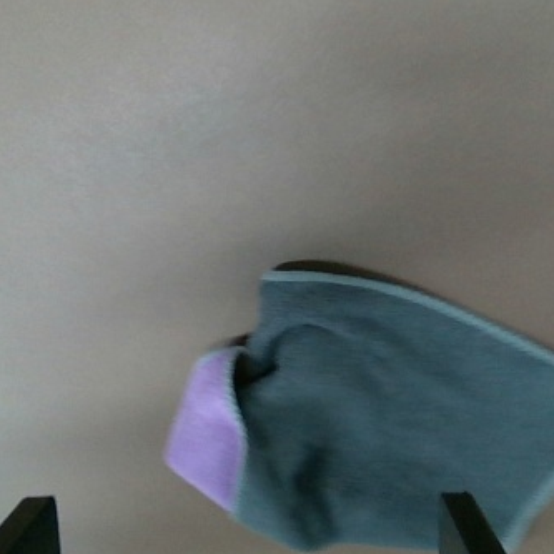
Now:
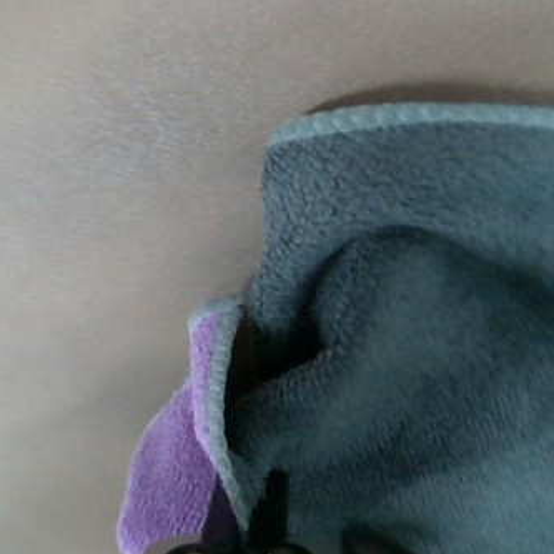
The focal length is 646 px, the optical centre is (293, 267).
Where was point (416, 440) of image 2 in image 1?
[316, 398]
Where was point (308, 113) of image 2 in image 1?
[283, 243]
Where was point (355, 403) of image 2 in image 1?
[289, 377]
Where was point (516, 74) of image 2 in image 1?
[371, 244]
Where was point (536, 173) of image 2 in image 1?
[375, 288]
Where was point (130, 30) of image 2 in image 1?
[206, 192]
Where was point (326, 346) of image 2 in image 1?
[279, 350]
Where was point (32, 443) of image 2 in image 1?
[123, 379]
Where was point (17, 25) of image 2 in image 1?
[153, 178]
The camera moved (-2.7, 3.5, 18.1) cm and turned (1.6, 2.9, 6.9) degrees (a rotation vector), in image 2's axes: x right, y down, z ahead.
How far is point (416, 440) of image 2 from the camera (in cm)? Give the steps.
Same point in image 1: (316, 398)
Lens distortion: small
With the camera's turn undone = (316, 398) rotated by (-1.6, -2.9, -6.9) degrees = (300, 415)
Parallax in x = 300 - 416 = -116 px
Pixels from centre = 300 - 293 = 7 px
Depth = (focal length × move right - pixels from centre × move ahead) / parallax = (646 × (-2.7) - 7 × 18.1) / (-116) = (-1744.2 - 126.7) / (-116) = -1870.9 / (-116) = 16.1 cm
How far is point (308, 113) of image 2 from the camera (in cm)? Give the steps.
Same point in image 1: (283, 243)
Lens distortion: small
With the camera's turn undone = (283, 243) rotated by (-1.6, -2.9, -6.9) degrees = (249, 264)
Parallax in y = 264 - 113 = 151 px
Pixels from centre = 264 - 267 = -3 px
Depth = (focal length × move down - pixels from centre × move ahead) / parallax = (646 × 3.5 - (-3) × 18.1) / 151 = (2261 - (-54.3)) / 151 = 2315.3 / 151 = 15.3 cm
